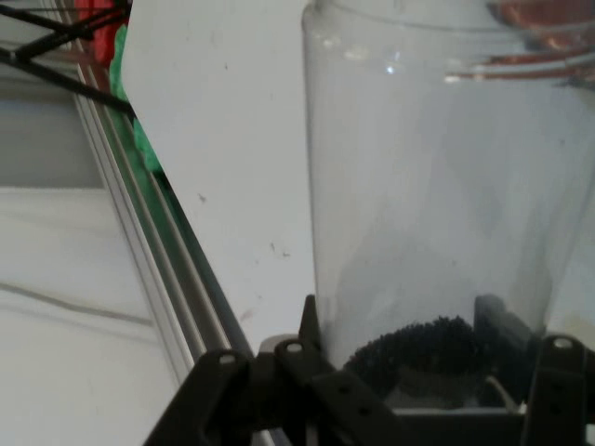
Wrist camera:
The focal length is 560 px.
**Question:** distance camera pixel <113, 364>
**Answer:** 0.666 meters

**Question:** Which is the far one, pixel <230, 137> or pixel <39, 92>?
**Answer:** Pixel <39, 92>

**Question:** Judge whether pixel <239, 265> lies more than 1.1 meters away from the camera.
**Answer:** No

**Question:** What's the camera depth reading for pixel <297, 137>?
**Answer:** 0.401 meters

